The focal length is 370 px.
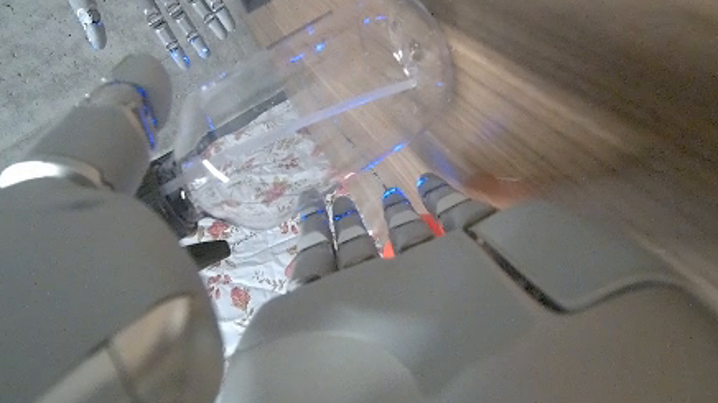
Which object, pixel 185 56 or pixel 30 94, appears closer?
pixel 185 56

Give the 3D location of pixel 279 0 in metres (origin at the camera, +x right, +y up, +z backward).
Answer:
(-0.091, 0.210, -0.402)

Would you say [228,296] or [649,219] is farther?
[228,296]

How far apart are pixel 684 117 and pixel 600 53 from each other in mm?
22

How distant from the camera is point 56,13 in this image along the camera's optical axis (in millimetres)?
730

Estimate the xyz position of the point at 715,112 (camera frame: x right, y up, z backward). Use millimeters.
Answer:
(70, 16, -74)

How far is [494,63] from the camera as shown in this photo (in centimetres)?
12.6

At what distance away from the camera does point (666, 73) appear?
3.07 inches

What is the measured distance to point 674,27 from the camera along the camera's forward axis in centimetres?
7.2

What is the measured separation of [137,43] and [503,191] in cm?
95.7

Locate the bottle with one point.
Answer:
(323,83)

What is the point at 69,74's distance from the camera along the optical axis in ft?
2.66

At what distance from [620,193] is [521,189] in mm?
47

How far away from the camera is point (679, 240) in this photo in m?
0.10

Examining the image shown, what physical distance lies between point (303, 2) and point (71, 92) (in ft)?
2.72

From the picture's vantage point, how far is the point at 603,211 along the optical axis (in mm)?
117

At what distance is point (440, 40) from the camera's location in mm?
130
